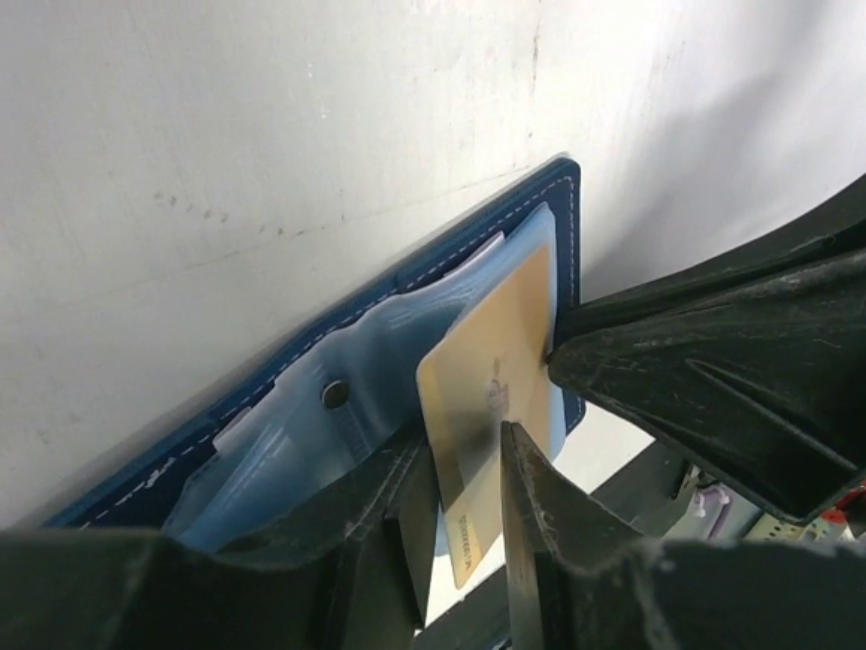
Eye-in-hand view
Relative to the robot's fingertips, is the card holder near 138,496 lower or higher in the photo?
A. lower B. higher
A
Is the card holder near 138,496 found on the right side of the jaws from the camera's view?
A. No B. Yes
A
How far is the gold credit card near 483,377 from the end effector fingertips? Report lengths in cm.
1.5 centimetres
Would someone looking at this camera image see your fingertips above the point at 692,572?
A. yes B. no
A
